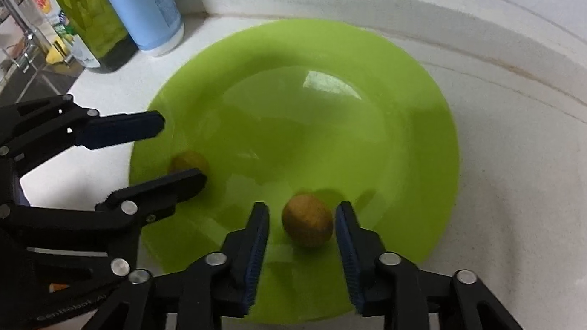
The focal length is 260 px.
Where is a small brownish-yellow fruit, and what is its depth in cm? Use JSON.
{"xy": [306, 217], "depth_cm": 12.4}
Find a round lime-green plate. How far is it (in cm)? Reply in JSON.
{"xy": [323, 108], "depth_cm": 18.3}
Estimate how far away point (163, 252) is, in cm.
12.9
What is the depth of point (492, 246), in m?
0.12
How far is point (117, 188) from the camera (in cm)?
17.4
